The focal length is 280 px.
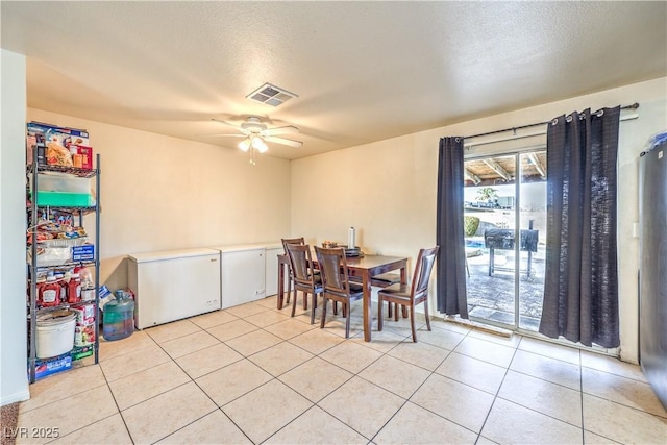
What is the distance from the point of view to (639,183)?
2434 mm

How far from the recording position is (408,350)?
2787 millimetres

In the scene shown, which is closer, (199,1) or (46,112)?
(199,1)

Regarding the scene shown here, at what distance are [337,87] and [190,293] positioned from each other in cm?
304

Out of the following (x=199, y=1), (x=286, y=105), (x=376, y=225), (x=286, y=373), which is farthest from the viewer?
(x=376, y=225)

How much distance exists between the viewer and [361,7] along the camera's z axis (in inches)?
61.2

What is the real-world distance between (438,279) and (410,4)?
290 centimetres

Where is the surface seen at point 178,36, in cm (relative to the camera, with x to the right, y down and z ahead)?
(-98, -118, 181)

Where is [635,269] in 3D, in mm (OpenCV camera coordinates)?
(2635, 410, 2488)

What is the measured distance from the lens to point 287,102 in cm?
280

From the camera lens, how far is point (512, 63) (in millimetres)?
2115

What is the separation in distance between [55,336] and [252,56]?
270 cm

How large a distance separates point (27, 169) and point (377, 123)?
3.30 meters

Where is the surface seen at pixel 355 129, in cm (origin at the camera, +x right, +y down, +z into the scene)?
(29, -120, 370)

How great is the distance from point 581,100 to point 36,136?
477 cm

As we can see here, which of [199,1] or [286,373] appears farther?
[286,373]

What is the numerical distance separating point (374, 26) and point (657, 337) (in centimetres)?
284

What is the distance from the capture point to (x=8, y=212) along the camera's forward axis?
1993 millimetres

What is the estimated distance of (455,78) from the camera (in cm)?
235

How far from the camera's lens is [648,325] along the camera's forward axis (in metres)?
2.16

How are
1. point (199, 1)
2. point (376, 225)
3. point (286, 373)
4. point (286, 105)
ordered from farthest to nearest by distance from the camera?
point (376, 225) > point (286, 105) > point (286, 373) > point (199, 1)

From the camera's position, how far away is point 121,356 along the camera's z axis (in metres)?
2.66

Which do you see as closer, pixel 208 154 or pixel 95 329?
pixel 95 329
